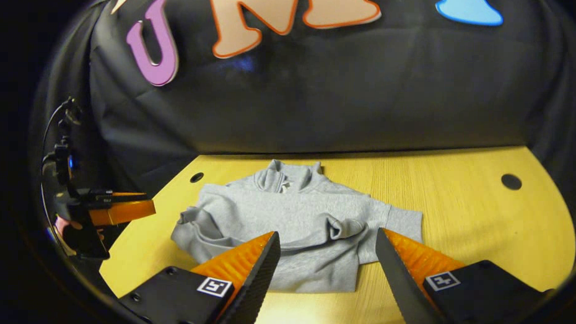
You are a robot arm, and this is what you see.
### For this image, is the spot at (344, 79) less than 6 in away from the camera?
Nope.

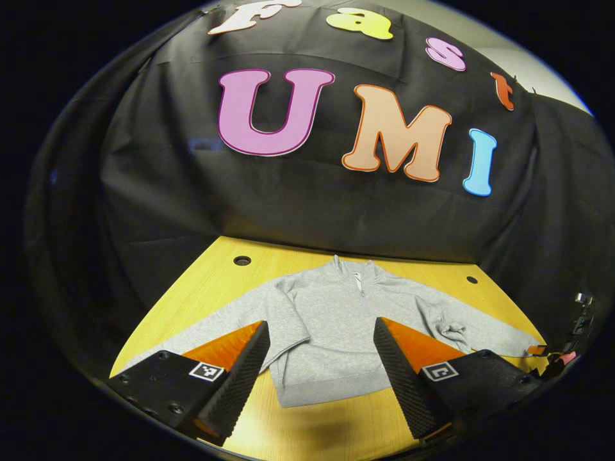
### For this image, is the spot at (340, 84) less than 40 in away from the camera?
Yep.

